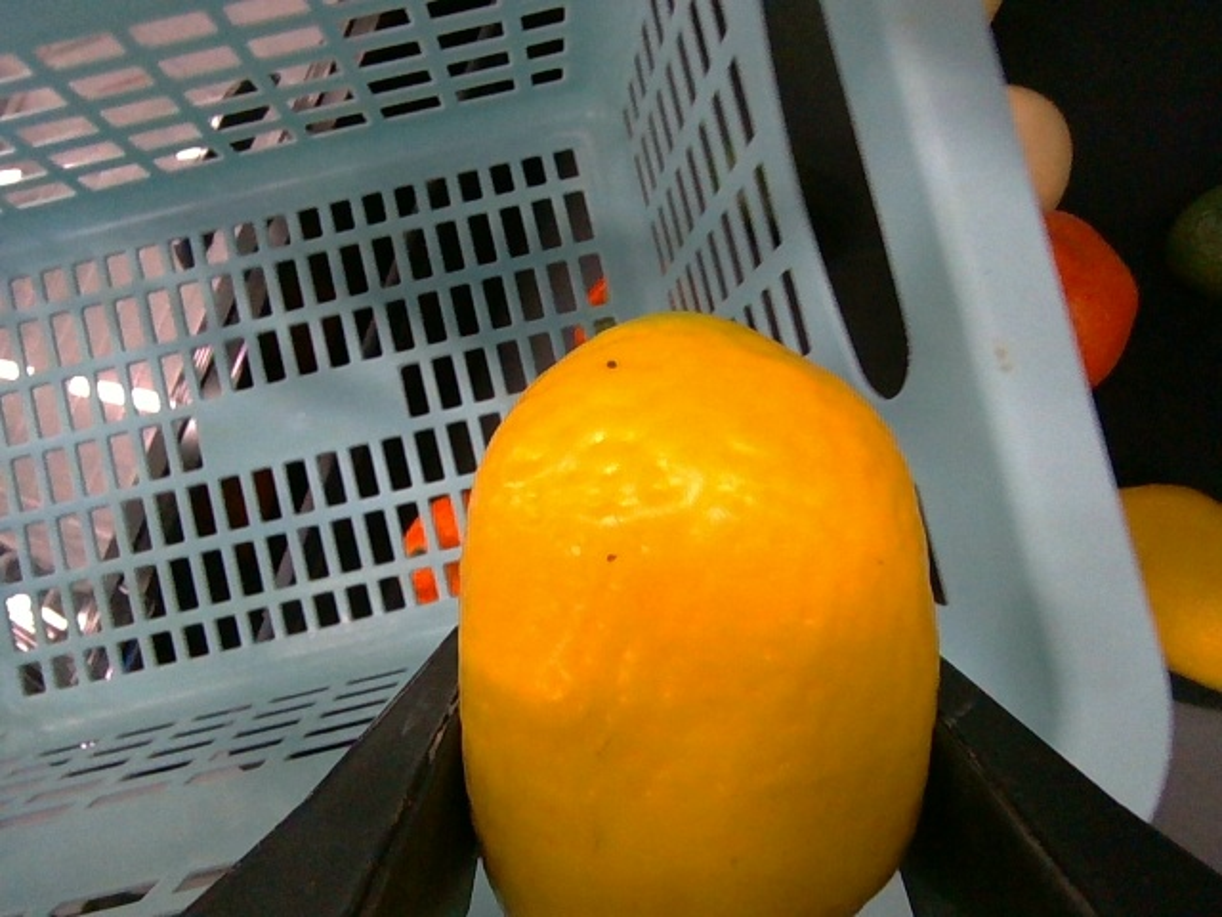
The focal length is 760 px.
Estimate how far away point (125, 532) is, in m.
0.320
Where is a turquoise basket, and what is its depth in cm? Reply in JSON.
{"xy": [308, 228], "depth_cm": 33.3}
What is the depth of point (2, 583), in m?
0.317
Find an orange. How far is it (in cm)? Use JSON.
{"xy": [697, 635], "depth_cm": 6.3}
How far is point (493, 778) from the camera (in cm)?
7.0
